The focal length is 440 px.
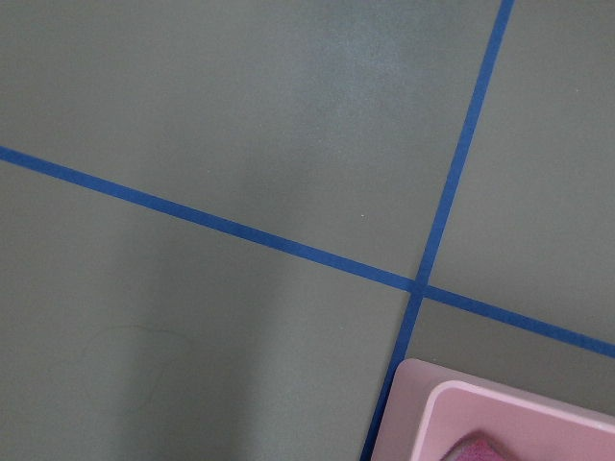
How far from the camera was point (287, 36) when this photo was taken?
35.3 centimetres

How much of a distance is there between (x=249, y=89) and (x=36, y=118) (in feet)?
0.541

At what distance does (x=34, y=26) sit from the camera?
1.136ft

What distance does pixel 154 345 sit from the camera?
0.336 meters

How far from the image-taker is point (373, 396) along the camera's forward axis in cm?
34.0

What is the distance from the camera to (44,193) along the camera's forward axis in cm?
33.8

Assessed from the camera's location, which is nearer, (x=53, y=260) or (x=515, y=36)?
(x=53, y=260)

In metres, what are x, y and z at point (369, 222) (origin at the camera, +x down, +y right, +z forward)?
(-0.005, 0.047, 0.347)

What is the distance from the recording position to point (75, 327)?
1.096ft

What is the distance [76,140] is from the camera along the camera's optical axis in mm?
342

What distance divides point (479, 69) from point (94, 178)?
1.031 ft

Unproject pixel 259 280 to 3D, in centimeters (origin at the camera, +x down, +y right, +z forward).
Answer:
(4.0, -3.7, 34.1)

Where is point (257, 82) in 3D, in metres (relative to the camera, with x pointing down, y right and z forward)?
(-0.116, -0.041, 0.350)

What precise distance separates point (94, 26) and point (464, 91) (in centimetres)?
29.7

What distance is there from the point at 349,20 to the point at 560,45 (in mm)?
174

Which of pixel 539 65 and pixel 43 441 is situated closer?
pixel 43 441

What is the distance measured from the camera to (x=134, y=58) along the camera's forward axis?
1.140 feet

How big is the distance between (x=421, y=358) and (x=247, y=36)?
0.287 meters

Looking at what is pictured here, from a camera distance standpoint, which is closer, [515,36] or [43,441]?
[43,441]

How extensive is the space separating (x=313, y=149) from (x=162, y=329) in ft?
0.592

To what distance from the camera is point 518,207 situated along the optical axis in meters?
0.352
